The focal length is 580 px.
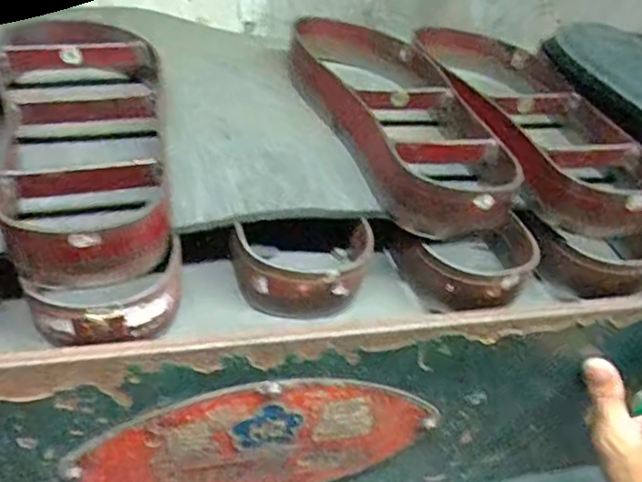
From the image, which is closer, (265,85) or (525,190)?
(525,190)

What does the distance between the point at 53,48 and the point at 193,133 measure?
12.0 centimetres

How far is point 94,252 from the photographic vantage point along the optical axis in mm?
303

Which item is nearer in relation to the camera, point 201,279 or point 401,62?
point 201,279

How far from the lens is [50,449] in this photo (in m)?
0.329

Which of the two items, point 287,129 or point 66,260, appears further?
point 287,129

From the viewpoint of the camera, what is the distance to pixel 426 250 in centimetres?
37.3

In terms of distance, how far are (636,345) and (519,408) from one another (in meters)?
0.140

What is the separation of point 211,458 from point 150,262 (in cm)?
14.2

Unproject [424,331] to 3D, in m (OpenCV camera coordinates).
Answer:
(0.062, 0.054, 0.346)

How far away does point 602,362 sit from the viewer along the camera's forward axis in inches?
15.94

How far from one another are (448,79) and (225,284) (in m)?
0.251

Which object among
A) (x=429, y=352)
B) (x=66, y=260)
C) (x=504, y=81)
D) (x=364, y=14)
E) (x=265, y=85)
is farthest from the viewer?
(x=364, y=14)

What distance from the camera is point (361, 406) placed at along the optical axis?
0.377 m

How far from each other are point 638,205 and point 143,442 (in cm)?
34.6

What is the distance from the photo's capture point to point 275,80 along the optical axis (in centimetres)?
50.2

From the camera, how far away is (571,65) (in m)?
0.486

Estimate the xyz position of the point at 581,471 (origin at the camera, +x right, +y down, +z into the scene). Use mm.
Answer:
(223, 197, 497)

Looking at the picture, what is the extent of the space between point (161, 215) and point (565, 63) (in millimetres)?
371

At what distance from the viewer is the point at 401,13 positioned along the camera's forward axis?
4.995 ft

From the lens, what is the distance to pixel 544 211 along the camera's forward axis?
407 mm

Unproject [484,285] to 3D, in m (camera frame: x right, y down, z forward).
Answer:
(0.105, 0.028, 0.372)

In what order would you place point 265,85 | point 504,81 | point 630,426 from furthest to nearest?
point 504,81 → point 265,85 → point 630,426
